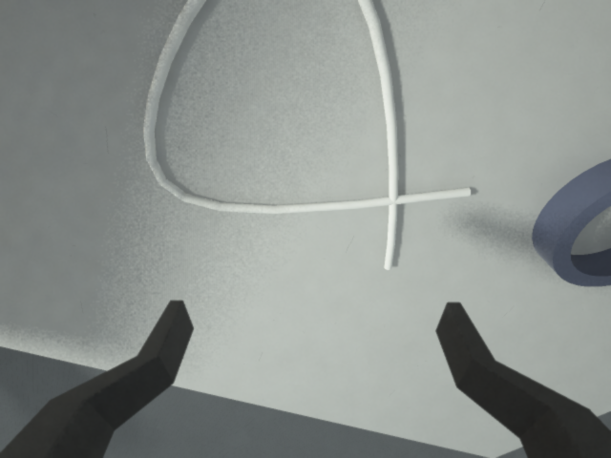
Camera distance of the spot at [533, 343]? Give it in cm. 31.8 cm
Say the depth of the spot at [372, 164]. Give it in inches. 7.8 in
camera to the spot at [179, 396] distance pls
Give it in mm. 2128 mm
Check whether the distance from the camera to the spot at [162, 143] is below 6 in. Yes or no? No
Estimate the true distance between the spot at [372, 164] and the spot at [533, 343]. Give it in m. 0.279 m
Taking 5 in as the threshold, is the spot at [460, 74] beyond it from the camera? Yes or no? Yes
